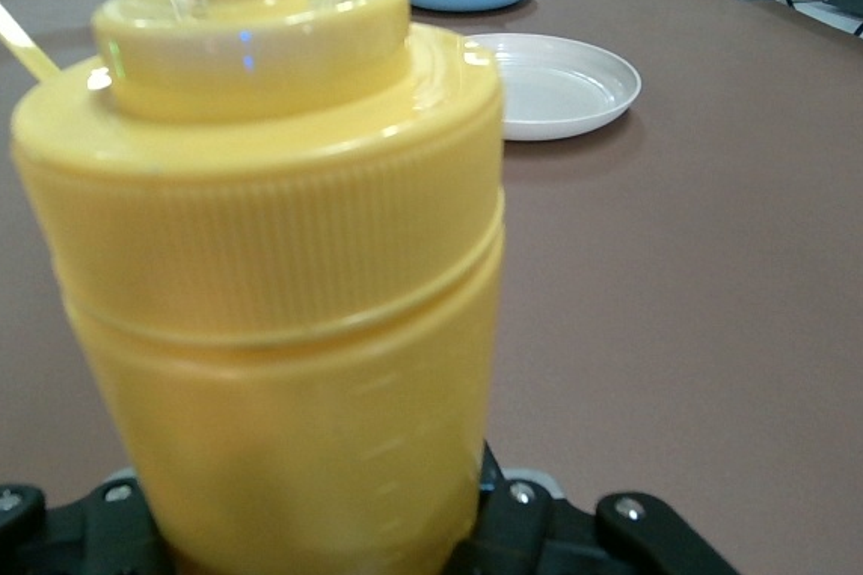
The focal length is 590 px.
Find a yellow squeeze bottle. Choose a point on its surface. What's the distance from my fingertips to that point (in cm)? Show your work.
Where the fingertips would meet: at (351, 437), depth ≈ 16.4 cm
Yellow squeeze bottle: at (263, 180), depth ≈ 5.2 cm
Forward = object depth - fingertip depth = 5.2 - 16.4 = -11.2 cm
Right of the fingertips ≈ -0.1 cm
Down from the fingertips ≈ -6.4 cm
Straight-line distance = √(forward² + right² + down²) = √((-11.2)² + (-0.1)² + (-6.4)²) = 12.9 cm
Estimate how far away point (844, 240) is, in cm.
33.4
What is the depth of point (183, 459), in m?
0.069
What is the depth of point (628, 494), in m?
0.110
